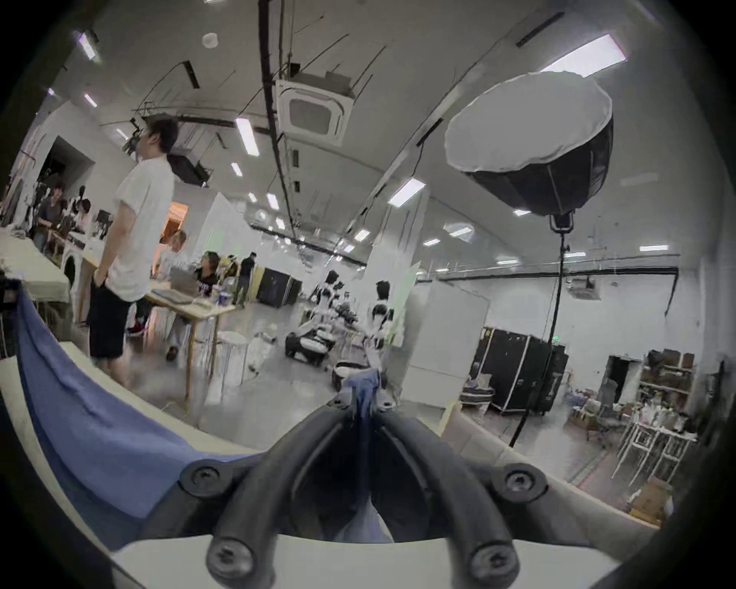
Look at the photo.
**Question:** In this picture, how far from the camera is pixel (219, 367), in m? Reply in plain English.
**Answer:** Roughly 1.98 metres.

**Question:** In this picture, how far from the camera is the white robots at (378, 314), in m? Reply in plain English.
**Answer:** Roughly 2.65 metres.

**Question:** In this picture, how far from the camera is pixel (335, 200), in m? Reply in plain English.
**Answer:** Roughly 7.53 metres.

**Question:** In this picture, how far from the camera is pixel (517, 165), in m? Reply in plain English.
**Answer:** Roughly 0.50 metres.

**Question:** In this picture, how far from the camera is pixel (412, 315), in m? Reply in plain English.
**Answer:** Roughly 3.30 metres.

